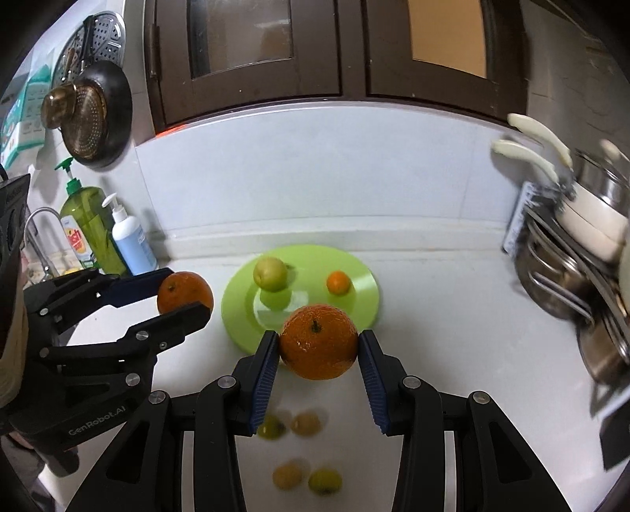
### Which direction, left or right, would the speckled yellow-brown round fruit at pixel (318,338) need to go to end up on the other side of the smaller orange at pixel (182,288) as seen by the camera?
left

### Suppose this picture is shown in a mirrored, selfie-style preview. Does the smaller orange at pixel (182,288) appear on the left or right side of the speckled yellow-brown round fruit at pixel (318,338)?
right

